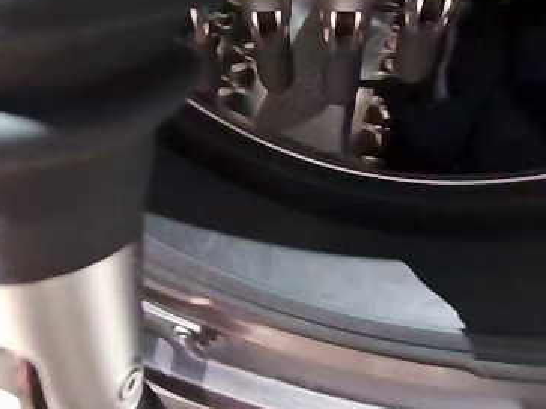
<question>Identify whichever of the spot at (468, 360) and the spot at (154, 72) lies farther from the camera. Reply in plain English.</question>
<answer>Of the two, the spot at (468, 360) and the spot at (154, 72), the farther is the spot at (468, 360).</answer>
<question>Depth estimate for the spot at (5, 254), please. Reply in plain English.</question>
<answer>Looking through the camera, the spot at (5, 254) is about 6.5 cm away.</answer>
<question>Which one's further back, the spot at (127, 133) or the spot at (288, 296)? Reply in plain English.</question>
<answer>Of the pair the spot at (127, 133) and the spot at (288, 296), the one farther out is the spot at (288, 296).</answer>
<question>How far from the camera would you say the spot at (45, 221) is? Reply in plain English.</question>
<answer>The distance between the lens and the spot at (45, 221) is 6.3 cm.</answer>
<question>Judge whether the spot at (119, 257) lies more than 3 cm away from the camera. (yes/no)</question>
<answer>Yes</answer>
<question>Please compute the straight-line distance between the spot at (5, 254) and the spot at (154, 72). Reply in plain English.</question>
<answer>The spot at (5, 254) and the spot at (154, 72) sit about 3.2 cm from each other.</answer>
